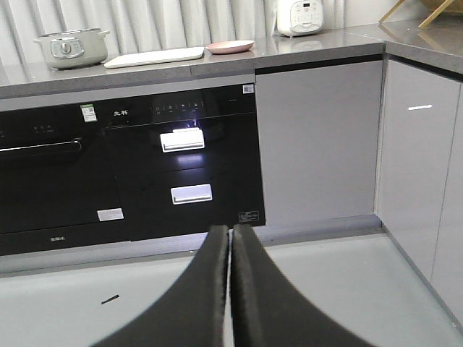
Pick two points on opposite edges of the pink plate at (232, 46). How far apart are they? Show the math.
Real size ≈ 17.6 cm
Endpoints: (208, 49), (252, 44)
Size in the image = √((252 - 208)² + (49 - 44)²) = 44 px
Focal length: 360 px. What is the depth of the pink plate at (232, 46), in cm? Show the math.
Distance from the camera = focal length × real size / size in the image = 360 × 17.6 / 44 = 144.0 cm
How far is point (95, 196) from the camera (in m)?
1.463
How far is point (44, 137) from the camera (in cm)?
135.2
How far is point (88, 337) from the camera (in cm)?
125.6
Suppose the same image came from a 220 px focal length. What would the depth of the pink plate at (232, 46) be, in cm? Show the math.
Distance from the camera = focal length × real size / size in the image = 220 × 17.6 / 44 = 88.0 cm
